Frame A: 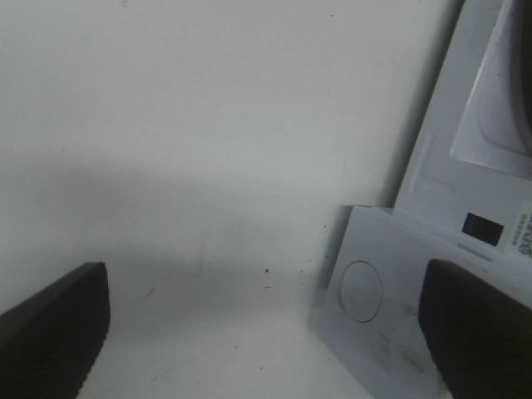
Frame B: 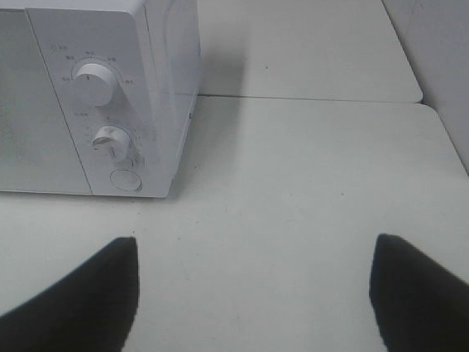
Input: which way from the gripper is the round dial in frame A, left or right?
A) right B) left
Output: A
